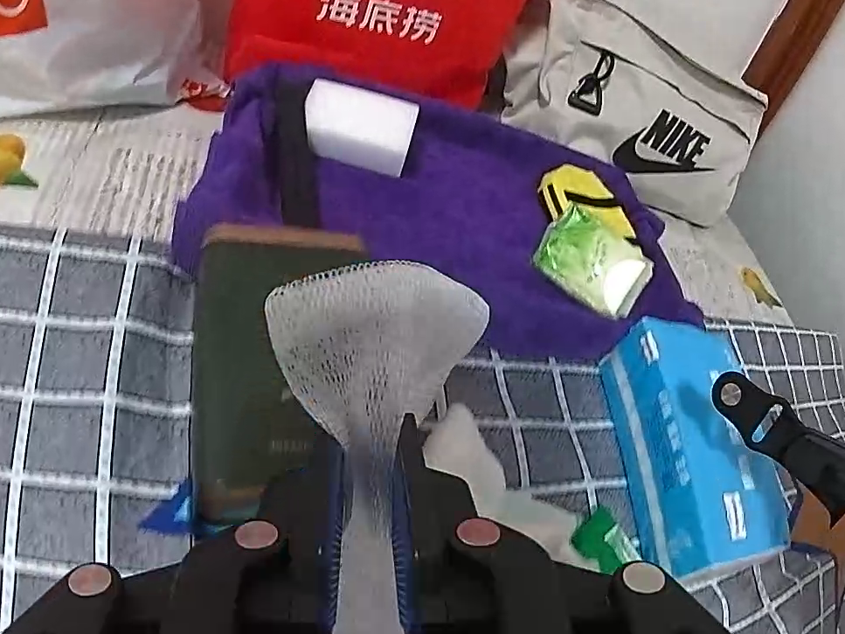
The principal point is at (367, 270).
Please provide the camera-relative position of the green tissue pack as an (x, y, z) triple in millimeters, using the convention x forward, y right, z down.
Answer: (342, 156, -17)
Using the camera axes x forward, y right, z down, what are the x, y, z coordinates of the white sponge in millimeters?
Answer: (356, 1, -112)
